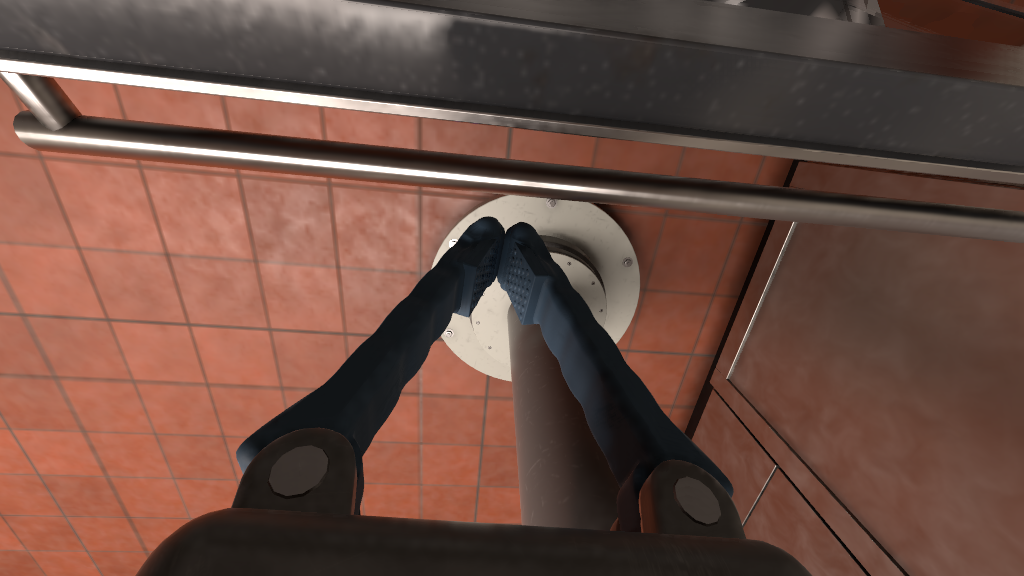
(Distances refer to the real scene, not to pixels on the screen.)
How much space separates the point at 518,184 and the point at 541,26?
8.9 centimetres

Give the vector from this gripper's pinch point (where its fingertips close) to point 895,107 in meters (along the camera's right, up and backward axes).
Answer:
(0.179, 0.062, 0.013)

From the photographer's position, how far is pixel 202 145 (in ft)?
0.67

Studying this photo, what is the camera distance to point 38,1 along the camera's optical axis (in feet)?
0.44

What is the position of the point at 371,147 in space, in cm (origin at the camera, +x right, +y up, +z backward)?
(-8.3, 8.3, -21.3)

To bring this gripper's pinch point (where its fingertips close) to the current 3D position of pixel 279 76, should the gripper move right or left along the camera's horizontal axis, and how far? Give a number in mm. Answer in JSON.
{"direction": "left", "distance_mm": 93}

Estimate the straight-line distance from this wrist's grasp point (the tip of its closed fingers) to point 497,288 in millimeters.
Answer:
623

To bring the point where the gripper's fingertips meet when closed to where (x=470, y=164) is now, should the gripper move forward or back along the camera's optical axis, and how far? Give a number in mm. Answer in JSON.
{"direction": "forward", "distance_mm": 40}

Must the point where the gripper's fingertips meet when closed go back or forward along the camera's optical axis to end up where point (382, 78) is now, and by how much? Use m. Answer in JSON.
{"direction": "back", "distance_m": 0.022}

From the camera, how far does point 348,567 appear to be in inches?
1.80

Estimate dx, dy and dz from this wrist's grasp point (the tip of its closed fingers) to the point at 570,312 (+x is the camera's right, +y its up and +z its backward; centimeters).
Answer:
(2.6, -2.8, 5.1)

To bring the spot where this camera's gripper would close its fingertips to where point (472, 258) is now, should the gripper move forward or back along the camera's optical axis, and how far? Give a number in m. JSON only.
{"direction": "back", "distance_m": 0.038}

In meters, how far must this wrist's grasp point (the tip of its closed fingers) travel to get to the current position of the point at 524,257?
0.03

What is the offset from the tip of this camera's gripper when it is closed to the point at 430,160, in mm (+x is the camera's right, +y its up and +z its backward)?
(-43, 56, -38)

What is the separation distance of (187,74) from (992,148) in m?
0.38

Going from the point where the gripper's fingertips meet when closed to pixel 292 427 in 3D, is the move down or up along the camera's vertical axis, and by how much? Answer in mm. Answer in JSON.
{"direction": "down", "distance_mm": 47}

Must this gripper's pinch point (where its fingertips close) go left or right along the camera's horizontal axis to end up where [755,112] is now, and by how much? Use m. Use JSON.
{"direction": "right", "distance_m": 0.117}

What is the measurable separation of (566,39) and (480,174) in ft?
0.29

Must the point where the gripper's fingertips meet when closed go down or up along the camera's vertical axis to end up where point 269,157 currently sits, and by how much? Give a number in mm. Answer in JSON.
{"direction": "up", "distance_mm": 56}

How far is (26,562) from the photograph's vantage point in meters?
1.32
